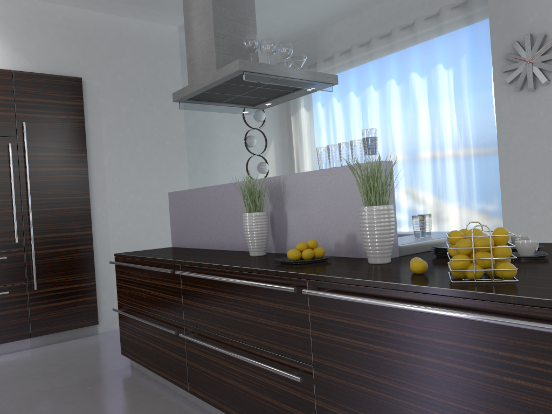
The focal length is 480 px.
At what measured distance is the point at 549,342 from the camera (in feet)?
3.85

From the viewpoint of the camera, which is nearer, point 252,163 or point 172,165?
point 172,165

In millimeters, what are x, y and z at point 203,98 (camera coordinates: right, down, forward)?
(-588, -880, 3874)

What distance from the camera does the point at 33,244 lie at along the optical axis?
4.27m

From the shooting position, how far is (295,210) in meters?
2.64

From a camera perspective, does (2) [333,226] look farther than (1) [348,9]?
No

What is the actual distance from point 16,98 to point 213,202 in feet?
7.55

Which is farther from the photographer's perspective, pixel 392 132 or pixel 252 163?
pixel 252 163

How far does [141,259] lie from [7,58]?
2.51m

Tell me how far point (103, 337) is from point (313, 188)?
9.97 ft

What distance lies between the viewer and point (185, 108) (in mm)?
3924

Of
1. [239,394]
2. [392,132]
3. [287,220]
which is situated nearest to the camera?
[239,394]

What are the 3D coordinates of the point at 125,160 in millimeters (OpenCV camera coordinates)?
(-1547, -480, 4925)

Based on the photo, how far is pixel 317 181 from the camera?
8.15ft

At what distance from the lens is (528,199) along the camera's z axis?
14.6 ft

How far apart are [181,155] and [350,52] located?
2631 mm

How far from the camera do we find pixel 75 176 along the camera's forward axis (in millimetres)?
4557

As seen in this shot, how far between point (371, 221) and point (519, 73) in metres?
3.28

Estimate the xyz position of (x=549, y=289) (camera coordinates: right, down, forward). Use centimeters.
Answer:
(73, 22, 128)

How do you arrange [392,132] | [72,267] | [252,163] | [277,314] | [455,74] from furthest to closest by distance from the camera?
[252,163] > [392,132] > [455,74] > [72,267] > [277,314]

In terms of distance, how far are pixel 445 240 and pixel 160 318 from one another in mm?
1763

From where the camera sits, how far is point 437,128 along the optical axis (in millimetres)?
5244

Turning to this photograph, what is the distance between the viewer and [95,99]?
4758 millimetres
